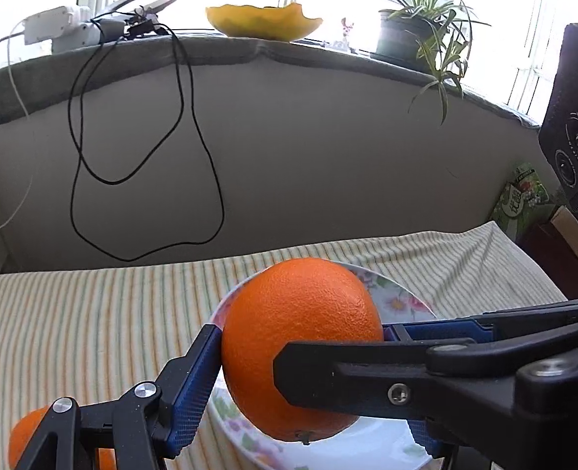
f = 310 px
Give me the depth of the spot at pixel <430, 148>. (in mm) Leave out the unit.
553
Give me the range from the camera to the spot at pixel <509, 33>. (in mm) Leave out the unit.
1151
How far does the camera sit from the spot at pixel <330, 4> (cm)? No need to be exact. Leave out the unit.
97
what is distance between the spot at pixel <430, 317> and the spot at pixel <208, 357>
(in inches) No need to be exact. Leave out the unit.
7
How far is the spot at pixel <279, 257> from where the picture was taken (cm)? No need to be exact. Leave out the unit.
30
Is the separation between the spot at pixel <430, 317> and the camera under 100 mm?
No.
